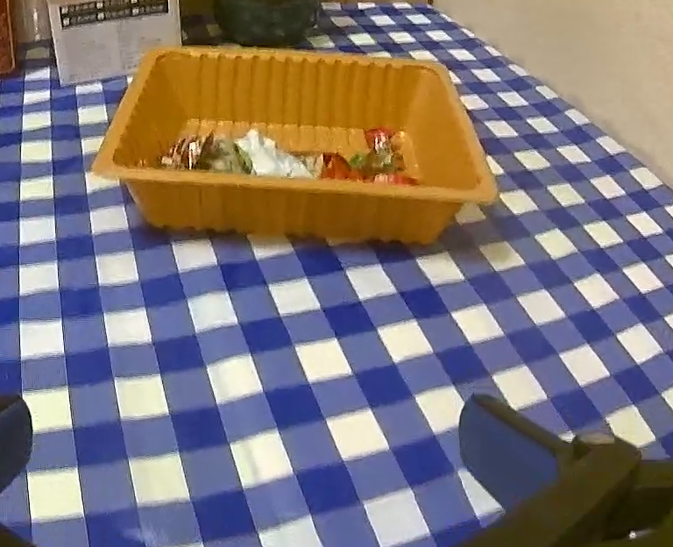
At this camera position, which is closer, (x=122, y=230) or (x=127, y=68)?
(x=122, y=230)

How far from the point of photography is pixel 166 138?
1.776 feet

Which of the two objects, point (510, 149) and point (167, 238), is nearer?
point (167, 238)

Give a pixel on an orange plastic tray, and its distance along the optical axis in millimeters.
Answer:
(298, 212), 456 millimeters

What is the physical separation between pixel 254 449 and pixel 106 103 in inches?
16.06

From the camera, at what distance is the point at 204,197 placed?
438 millimetres

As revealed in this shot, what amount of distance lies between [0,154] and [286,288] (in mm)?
296

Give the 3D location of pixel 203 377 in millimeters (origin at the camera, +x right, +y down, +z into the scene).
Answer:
(-77, 62, 376)

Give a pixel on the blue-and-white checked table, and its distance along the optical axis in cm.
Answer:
(175, 316), 41.0 cm

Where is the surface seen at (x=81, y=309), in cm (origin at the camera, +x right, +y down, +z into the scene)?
(-16.5, 2.4, 40.2)

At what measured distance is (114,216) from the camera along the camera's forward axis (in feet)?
1.558

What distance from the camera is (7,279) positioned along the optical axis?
1.346 feet

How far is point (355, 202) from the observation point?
445 millimetres

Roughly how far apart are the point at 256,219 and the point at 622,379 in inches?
11.00

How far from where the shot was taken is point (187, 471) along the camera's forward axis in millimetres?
328

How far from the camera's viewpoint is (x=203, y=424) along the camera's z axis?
1.154ft

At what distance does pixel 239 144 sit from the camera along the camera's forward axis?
532 millimetres

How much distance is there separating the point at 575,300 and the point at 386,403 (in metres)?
0.178

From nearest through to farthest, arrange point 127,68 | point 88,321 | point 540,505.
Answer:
1. point 540,505
2. point 88,321
3. point 127,68
